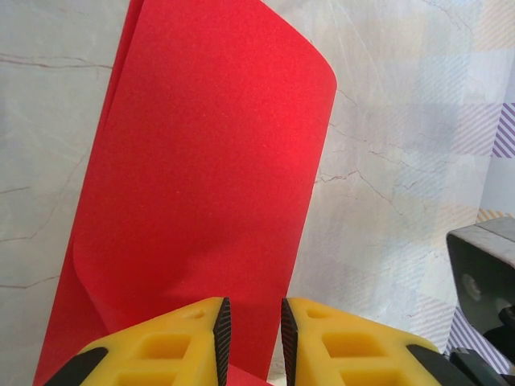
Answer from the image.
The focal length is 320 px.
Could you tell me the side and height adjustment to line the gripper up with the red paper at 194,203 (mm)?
Left 20 mm; up 24 mm

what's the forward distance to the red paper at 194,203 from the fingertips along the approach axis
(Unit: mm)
24 mm

